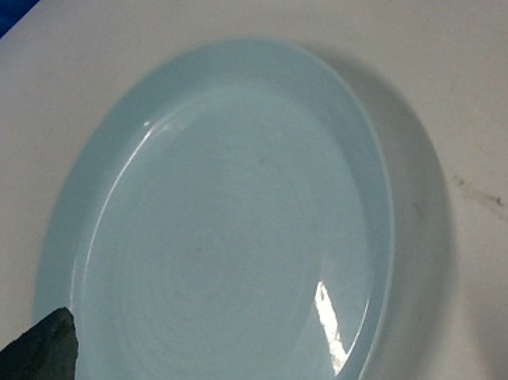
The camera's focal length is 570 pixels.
The left/right displacement of the blue tray @ (233, 278) relative to the tool tip is 0.8 inches left.
To be level with the blue tray @ (233, 278), the gripper must still advance 4.0 inches.
